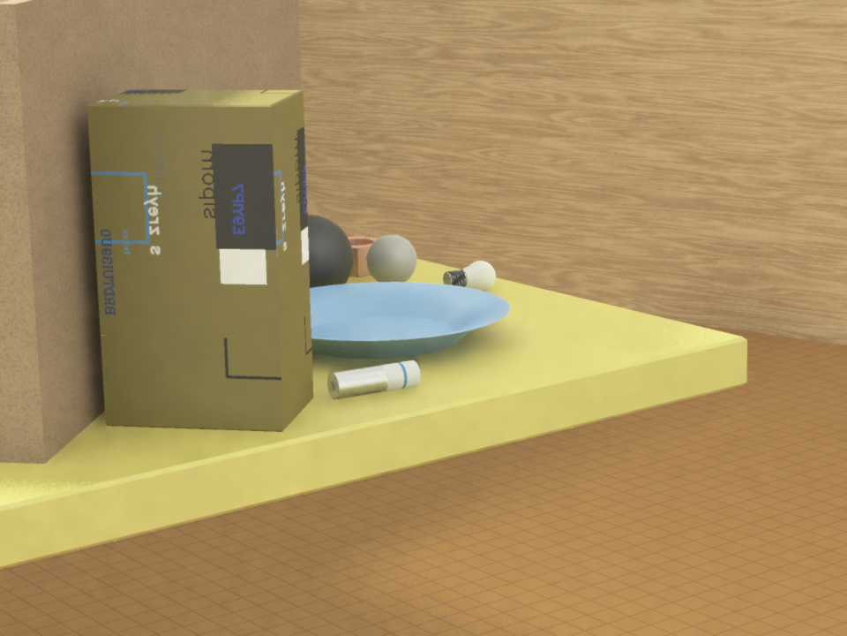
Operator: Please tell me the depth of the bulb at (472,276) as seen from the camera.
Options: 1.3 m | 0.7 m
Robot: 1.3 m
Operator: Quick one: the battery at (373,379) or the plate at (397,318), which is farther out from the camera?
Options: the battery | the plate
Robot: the plate
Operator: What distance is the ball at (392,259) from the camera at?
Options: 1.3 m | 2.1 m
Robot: 1.3 m
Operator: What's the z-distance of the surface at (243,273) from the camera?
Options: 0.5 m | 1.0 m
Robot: 1.0 m
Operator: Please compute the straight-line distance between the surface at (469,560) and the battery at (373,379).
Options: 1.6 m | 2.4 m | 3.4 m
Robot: 2.4 m
